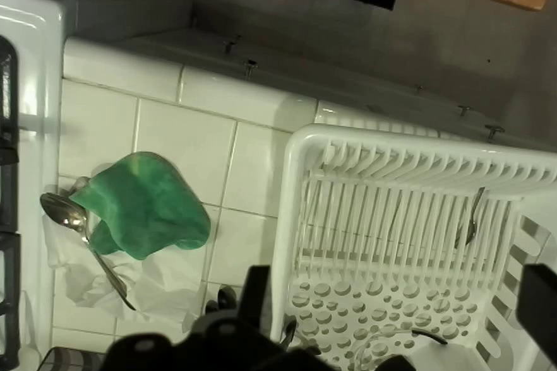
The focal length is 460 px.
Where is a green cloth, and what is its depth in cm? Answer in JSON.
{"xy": [138, 194], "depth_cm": 55.5}
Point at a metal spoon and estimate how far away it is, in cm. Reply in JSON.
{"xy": [65, 211], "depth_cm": 55.1}
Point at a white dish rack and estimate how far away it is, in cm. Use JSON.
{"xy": [382, 274], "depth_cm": 62.9}
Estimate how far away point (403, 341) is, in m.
0.681
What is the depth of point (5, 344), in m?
0.656
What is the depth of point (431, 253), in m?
0.623
